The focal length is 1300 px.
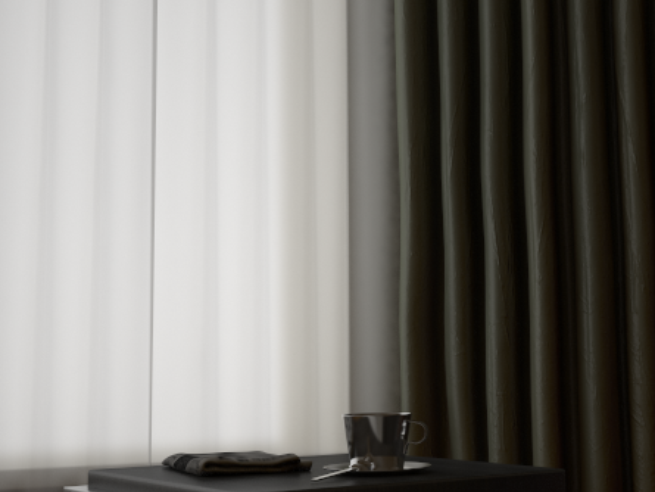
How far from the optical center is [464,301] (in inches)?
107

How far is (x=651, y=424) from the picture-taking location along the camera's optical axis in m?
2.52

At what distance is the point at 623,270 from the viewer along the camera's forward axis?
2645 mm

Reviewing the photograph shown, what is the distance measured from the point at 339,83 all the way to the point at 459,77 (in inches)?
11.5

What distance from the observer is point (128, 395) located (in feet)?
8.65

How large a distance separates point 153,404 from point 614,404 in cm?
93

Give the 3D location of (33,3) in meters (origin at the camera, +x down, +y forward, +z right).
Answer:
(-0.49, 2.65, -0.59)

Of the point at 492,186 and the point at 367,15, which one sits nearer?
the point at 492,186

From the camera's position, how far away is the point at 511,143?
2.72 metres

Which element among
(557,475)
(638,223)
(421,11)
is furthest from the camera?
(421,11)

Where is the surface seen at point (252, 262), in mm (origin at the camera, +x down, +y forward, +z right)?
(34, 2755, -155)

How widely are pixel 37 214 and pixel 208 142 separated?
14.6 inches

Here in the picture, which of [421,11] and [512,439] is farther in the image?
[421,11]

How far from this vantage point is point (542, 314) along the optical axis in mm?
2608

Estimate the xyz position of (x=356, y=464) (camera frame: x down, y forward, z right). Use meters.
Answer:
(0.29, 1.76, 0.04)

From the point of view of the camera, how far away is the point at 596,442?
2551mm

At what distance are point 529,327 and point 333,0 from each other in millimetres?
851

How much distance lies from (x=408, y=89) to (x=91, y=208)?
0.71m

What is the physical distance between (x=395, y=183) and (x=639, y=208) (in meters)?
0.58

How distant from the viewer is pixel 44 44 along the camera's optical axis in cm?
263

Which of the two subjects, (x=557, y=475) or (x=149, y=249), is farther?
(x=149, y=249)

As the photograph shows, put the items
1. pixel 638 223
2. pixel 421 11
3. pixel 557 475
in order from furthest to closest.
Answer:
pixel 421 11, pixel 638 223, pixel 557 475

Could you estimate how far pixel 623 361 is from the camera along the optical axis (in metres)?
2.63
